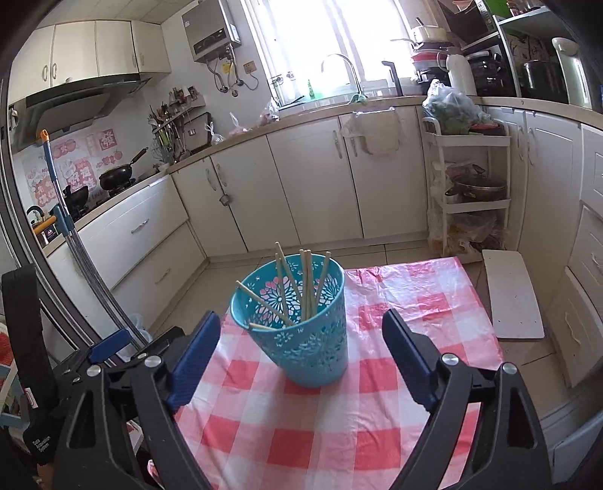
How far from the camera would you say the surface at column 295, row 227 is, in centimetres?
That's 131.5 cm.

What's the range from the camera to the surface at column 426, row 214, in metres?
The depth is 1.074 m.

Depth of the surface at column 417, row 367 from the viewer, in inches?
Around 3.0 in.

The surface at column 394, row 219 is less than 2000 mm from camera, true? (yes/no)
Yes.

